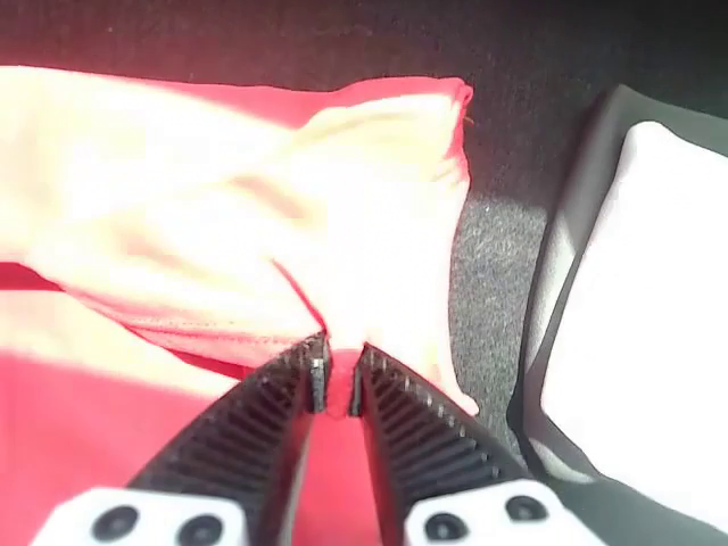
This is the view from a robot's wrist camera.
Operator: depth of the point at 529,266
Report lengths in cm.
Robot: The camera is 21.8 centimetres from the point at 529,266.
Operator: How far away does the point at 568,435 sit from the point where this was shot? Report lengths in cm.
Robot: Approximately 19.2 centimetres.
Operator: Along the viewing direction, how far away is the point at 273,51? Report lengths in cm.
Robot: 20.3 centimetres, roughly.
Operator: Give me the range from the camera to the point at 530,44. Report lengths in cm.
Robot: That's 21.0 centimetres.
